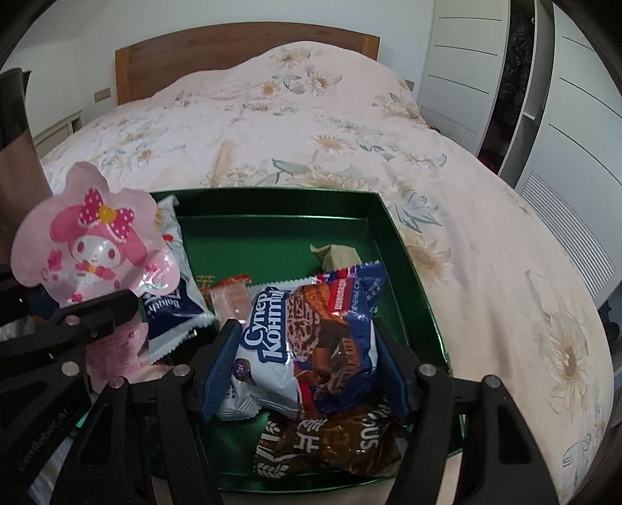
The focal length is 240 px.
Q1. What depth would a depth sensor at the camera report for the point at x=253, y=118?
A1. 54.7 centimetres.

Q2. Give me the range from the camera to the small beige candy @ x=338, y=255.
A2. 16.9 centimetres.

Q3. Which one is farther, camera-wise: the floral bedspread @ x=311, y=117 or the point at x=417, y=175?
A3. The floral bedspread @ x=311, y=117.

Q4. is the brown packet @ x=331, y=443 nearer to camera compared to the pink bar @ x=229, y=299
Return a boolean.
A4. True

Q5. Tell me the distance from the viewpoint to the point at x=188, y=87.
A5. 88.5 centimetres.

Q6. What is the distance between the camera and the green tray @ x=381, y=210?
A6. 20.4 centimetres.

